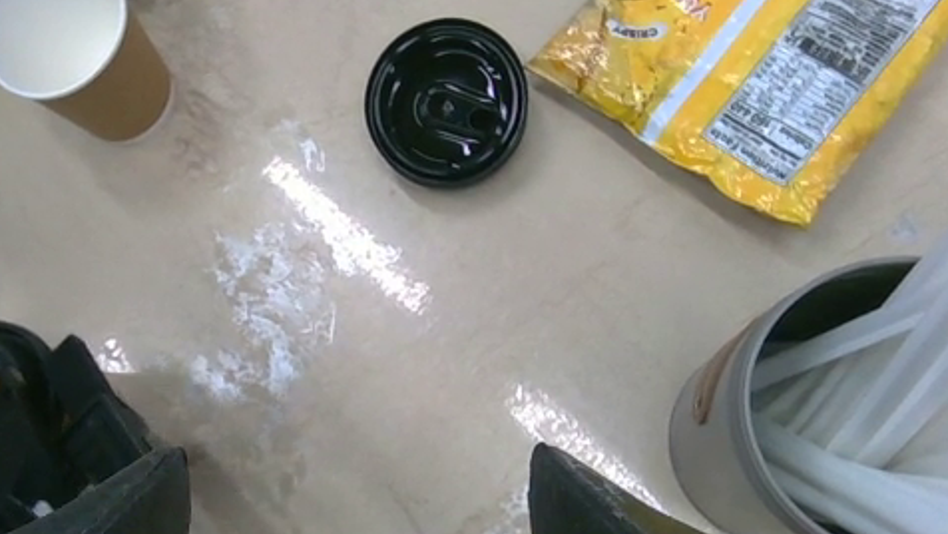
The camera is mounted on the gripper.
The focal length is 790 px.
Operator: Dragging a cursor across the photo from the right edge to the left edge, which would it pass first, the black lid or the kraft cup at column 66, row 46?
A: the black lid B: the kraft cup
Robot: A
Operator: Of the right or left border of the picture, which does the yellow crisp bag at column 761, row 28 sit away from?
A: right B: left
Robot: B
Operator: If the kraft cup and the black lid are sorted by x with reverse=True, which ends up last, the kraft cup or the black lid?
A: the black lid B: the kraft cup
Robot: B
